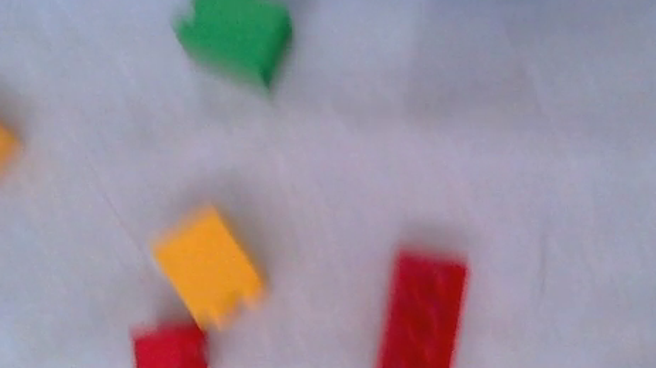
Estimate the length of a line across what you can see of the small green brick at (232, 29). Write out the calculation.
Real span ≈ 4.1 cm
Edges: (191, 12), (284, 51)
Span in pixels = sqrt((284 - 191)^2 + (51 - 12)^2) = 101 px
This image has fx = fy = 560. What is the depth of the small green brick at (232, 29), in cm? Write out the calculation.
Distance from the camera = focal length * real span / span in pixels = 560 * 4.1 / 101 = 22.7 cm
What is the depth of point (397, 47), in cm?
26.7
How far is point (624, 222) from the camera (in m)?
0.269
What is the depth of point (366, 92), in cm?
26.5
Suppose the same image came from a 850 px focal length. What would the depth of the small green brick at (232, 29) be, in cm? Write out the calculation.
Distance from the camera = focal length * real span / span in pixels = 850 * 4.1 / 101 = 34.5 cm
